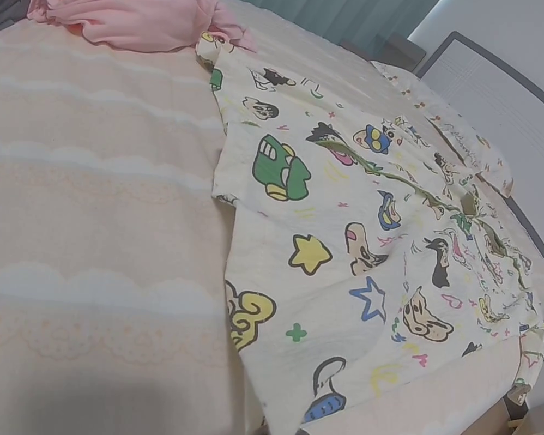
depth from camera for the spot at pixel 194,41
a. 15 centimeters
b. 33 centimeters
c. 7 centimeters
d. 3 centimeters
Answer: b. 33 centimeters
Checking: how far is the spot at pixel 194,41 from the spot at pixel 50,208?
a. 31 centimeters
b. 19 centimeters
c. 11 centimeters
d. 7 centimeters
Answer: a. 31 centimeters
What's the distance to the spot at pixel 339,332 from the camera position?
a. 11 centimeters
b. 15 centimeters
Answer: a. 11 centimeters
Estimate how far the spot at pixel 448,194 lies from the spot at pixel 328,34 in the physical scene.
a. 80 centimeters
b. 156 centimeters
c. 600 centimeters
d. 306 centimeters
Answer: b. 156 centimeters
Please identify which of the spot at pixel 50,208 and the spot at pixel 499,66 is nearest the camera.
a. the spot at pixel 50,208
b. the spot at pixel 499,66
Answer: a. the spot at pixel 50,208
